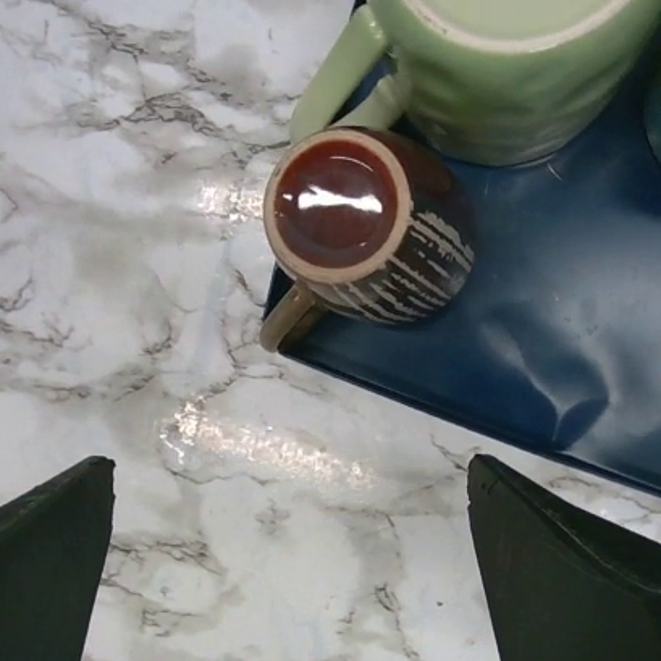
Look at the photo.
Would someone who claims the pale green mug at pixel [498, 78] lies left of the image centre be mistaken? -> yes
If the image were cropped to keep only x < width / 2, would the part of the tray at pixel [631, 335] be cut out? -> yes
